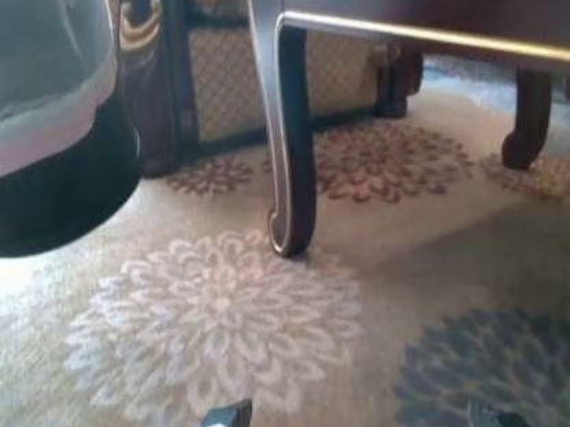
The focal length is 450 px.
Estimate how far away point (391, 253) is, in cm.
83.8
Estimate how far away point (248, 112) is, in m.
1.260
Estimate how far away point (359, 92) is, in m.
1.458
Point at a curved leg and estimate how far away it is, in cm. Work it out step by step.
Position in the image: (522, 147)
Edges: (515, 118), (547, 124)
Size in the image = √((547 − 515)² + (124 − 118)²) = 33 px
True size ≈ 8.0 cm
Depth = focal length × true size / size in the image = 450 × 8.0 / 33 = 109.1 cm
